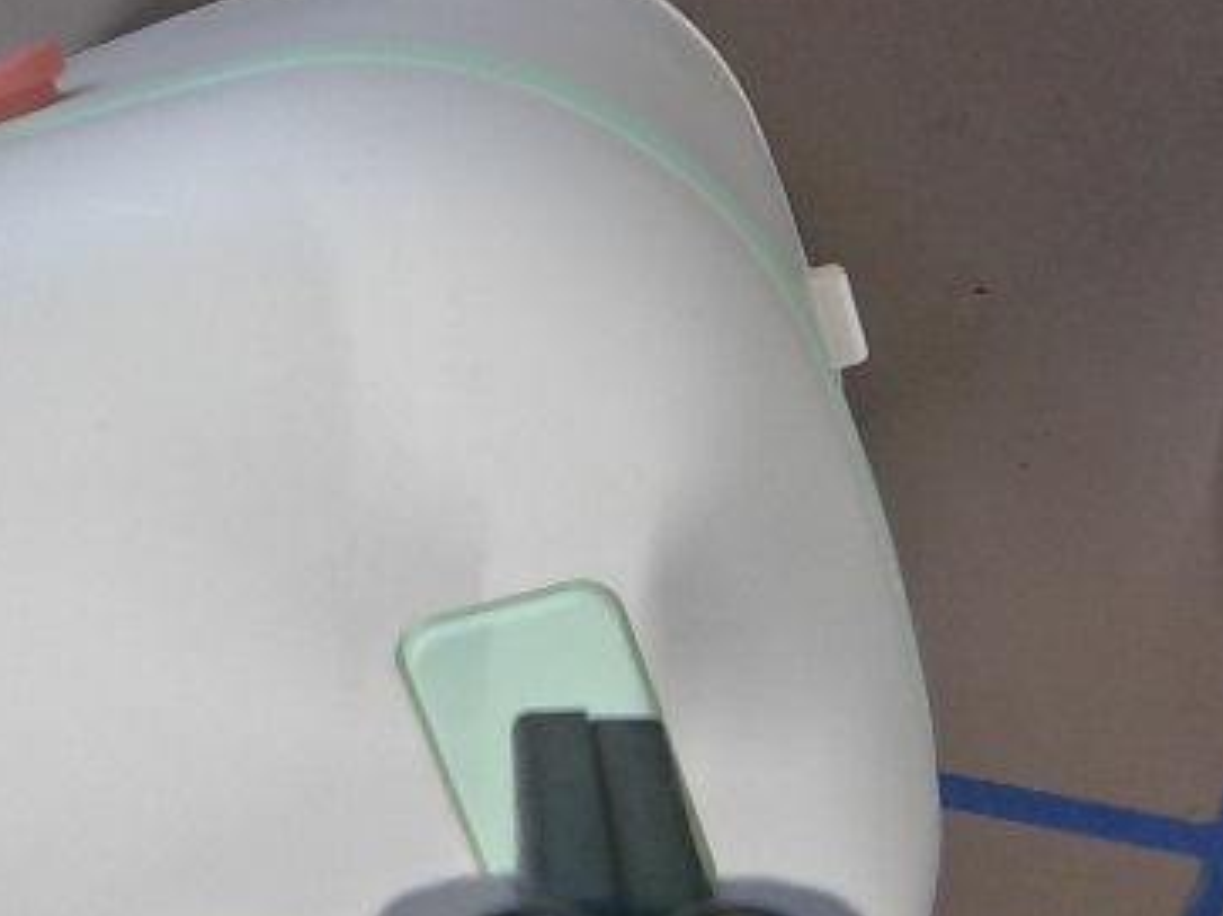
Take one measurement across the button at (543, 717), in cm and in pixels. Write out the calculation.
Real span ≈ 2.6 cm
Opposite edges: (437, 761), (646, 675)
Apparent span = √((646 − 437)² + (761 − 675)²) = 226 px
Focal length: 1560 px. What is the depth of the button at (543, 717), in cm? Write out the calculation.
Depth = focal length × real span / apparent span = 1560 × 2.6 / 226 = 17.9 cm
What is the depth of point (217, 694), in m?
0.175
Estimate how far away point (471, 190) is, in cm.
16.8
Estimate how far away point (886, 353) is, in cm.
34.8
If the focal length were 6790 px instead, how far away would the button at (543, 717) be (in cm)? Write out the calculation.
Depth = focal length × real span / apparent span = 6790 × 2.6 / 226 = 78.1 cm
